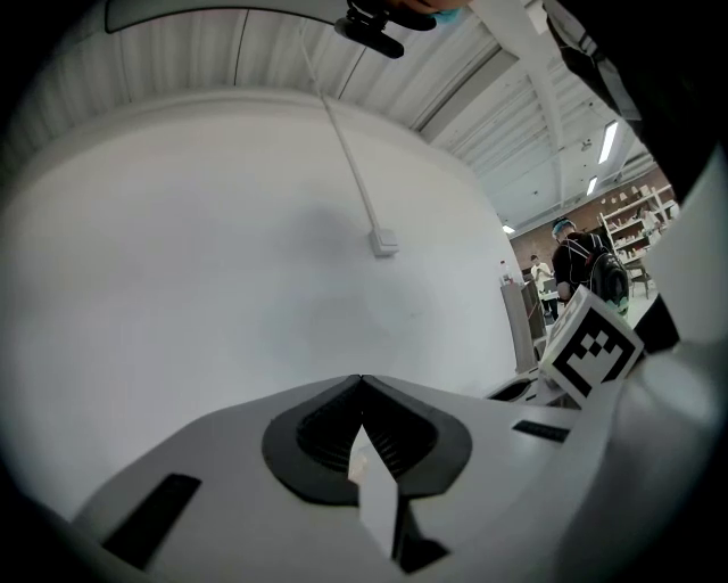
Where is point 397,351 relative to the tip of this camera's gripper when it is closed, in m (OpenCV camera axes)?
(0.104, 0.126, 0.389)

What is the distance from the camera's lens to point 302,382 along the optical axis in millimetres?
362

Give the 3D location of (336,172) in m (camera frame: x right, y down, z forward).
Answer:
(-0.092, -0.455, 0.573)

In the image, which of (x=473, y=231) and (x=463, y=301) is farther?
(x=473, y=231)

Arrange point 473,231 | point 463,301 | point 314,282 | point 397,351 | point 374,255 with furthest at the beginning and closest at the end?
1. point 473,231
2. point 463,301
3. point 374,255
4. point 397,351
5. point 314,282

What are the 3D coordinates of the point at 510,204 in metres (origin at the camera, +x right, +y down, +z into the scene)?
(3.176, -1.866, 2.735)

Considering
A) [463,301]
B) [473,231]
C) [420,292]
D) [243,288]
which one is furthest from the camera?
[473,231]

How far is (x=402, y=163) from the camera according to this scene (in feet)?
2.708

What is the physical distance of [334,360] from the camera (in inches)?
16.16

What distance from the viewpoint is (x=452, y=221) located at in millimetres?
893

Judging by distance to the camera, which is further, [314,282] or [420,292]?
[420,292]

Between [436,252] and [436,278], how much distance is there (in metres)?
0.136

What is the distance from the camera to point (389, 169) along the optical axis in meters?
0.744

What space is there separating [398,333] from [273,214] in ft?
1.659

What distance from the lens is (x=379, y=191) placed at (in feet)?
2.137

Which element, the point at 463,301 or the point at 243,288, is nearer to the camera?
the point at 243,288

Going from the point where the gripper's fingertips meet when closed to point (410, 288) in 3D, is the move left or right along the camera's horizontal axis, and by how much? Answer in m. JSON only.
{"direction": "right", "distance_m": 0.165}

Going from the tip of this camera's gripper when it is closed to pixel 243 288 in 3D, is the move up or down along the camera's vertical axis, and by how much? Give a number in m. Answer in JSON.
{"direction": "up", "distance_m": 0.061}

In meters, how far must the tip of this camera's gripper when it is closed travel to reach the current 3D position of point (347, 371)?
0.344

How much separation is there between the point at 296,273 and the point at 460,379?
725 mm

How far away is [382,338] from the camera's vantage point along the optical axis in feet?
1.599

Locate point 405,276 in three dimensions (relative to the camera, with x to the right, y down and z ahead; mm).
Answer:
(158, -56, 590)

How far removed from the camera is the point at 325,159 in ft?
1.866

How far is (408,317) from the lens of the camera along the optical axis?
1.809 feet

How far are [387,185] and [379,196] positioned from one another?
11.2 cm

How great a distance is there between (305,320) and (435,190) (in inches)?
40.63

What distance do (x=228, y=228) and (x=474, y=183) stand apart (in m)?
2.203
